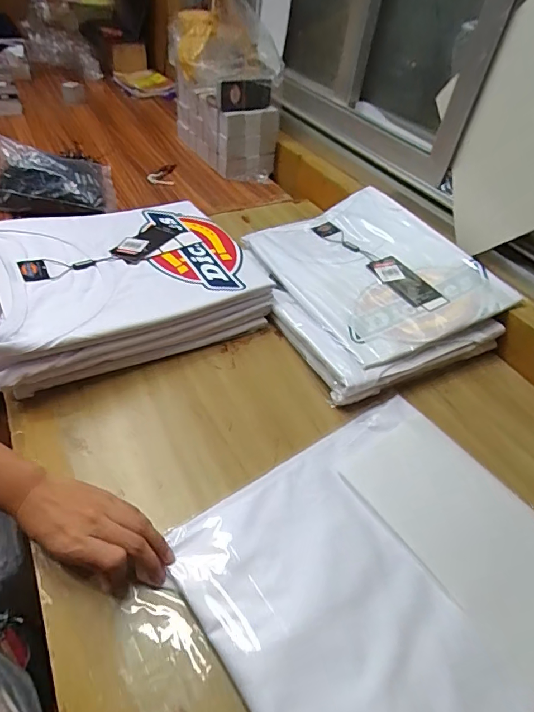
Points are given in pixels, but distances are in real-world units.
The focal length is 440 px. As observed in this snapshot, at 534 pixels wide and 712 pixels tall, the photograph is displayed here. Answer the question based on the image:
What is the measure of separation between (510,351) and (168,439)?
457mm

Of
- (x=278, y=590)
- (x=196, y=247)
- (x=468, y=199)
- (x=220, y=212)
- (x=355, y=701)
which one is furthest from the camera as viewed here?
(x=220, y=212)

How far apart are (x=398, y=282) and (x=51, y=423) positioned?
49.5cm

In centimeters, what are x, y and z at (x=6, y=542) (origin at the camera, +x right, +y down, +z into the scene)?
(-56.2, 40.1, 91.9)

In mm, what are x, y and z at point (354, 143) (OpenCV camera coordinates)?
(173, -426, 870)

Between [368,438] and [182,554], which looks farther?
[368,438]

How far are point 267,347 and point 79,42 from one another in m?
1.388

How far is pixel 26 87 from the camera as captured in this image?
1218 mm

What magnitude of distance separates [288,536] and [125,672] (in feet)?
0.538

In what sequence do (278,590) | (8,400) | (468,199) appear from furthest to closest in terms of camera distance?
(468,199)
(8,400)
(278,590)

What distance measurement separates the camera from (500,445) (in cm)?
54.3

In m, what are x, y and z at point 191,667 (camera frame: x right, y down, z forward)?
(-0.059, 0.238, 0.341)

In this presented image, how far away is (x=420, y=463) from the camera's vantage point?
0.473 meters

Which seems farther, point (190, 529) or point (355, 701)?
point (190, 529)

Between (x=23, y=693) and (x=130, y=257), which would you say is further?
(x=130, y=257)

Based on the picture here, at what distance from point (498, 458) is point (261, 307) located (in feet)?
1.109

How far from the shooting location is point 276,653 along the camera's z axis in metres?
0.338

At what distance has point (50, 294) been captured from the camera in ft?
1.594

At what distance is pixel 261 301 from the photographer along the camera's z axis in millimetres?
588

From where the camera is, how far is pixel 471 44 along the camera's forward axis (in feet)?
2.004

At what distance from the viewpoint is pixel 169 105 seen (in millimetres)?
1415

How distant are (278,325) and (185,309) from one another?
0.142m

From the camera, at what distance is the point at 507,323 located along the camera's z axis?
60.9 cm
